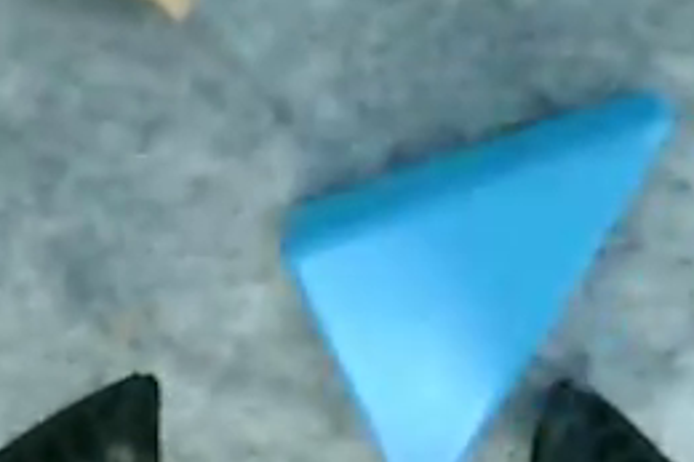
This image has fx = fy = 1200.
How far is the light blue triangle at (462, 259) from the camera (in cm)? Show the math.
Actual span: about 2.2 cm
Edge pixels: (350, 187), (556, 320)
Apparent span = sqrt((556 - 350)^2 + (320 - 187)^2) = 245 px
Depth = focal length * actual span / apparent span = 1200 * 2.2 / 245 = 10.8 cm
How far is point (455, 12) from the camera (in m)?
0.102
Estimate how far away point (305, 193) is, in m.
0.112
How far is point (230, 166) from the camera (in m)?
0.112
